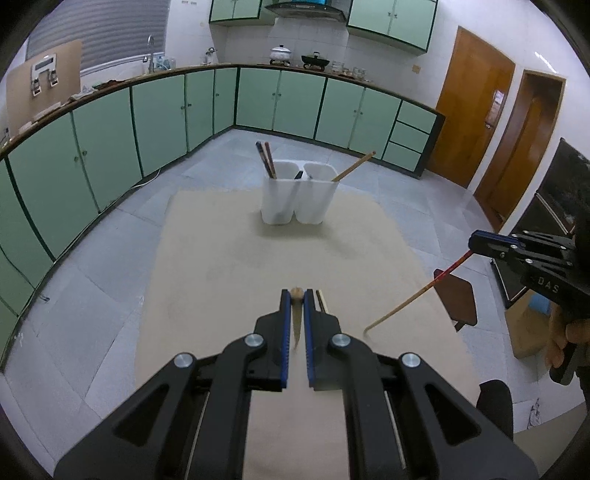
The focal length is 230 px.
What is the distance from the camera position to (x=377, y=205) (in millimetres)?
626

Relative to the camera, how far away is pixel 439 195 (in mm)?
1995

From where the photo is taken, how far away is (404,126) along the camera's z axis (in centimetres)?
180.7

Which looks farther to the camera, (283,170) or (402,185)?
(402,185)

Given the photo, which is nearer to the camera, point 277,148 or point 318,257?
point 318,257

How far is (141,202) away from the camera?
121.6 centimetres

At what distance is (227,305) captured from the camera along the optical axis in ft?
1.13

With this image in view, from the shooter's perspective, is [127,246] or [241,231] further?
[127,246]

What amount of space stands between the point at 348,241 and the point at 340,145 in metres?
1.97

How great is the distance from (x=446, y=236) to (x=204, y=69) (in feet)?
7.81

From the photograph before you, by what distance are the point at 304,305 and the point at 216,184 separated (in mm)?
1522

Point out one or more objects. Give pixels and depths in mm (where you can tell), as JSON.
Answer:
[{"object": "grey tiled floor", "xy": [92, 295]}, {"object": "white two-compartment utensil holder", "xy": [302, 201], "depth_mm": 464}, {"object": "brown chair", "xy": [457, 299], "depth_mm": 768}, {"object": "beige table", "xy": [229, 259], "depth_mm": 409}, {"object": "red-topped chopstick", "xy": [406, 303]}]

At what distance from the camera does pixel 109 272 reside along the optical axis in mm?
835

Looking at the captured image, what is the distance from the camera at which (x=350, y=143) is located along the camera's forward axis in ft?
6.94

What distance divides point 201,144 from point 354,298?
2.12 m

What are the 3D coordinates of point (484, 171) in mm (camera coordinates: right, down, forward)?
(2466, -934, 2104)

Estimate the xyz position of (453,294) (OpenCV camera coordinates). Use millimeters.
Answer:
(673, 224, 784)

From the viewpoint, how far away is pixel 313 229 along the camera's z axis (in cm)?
50.4
